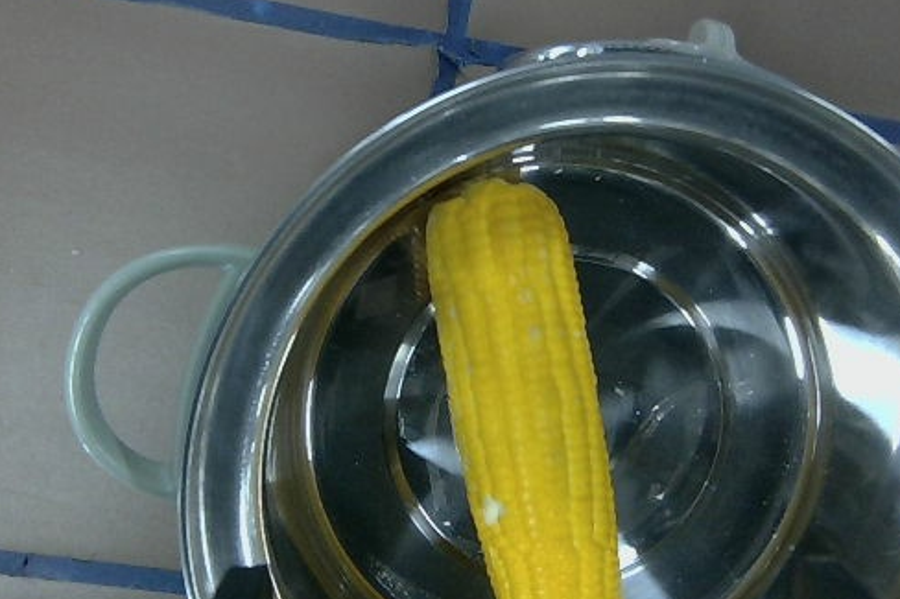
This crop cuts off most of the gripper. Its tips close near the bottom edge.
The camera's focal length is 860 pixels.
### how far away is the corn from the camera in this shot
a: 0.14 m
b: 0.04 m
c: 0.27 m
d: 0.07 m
c

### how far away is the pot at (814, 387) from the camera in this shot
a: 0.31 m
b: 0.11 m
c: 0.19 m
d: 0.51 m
a

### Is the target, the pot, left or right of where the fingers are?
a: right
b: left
a

